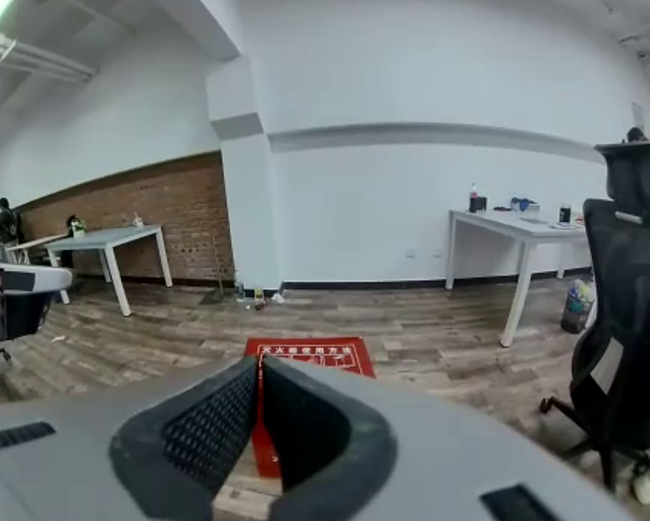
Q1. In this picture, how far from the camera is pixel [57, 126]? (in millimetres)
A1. 1458 mm

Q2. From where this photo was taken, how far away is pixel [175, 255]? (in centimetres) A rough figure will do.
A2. 222 cm

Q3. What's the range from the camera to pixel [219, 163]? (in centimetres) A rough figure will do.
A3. 193 cm

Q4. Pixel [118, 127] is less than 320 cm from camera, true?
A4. Yes

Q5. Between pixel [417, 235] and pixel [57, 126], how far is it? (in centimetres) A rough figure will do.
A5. 465 cm

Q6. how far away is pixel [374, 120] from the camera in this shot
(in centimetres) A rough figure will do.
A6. 172 cm

